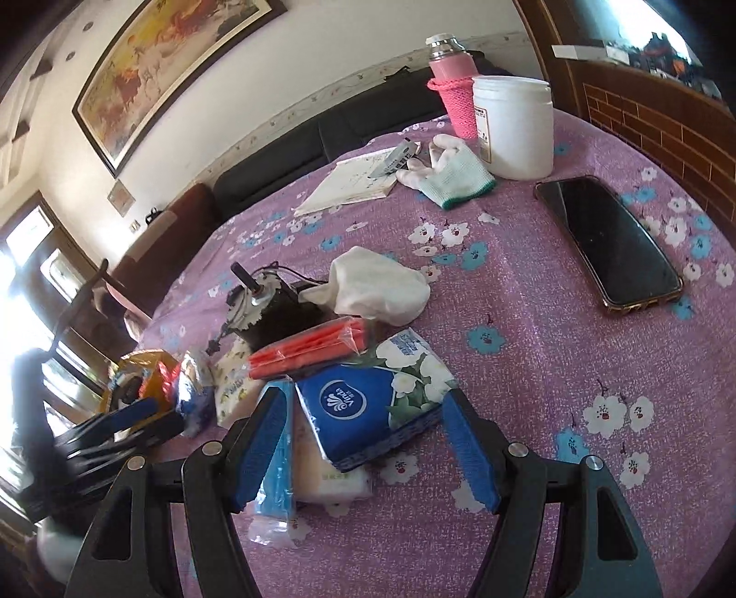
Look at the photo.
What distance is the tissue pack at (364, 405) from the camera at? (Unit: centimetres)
Approx. 12.9 cm

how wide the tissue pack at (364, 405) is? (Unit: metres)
Approx. 0.072 m

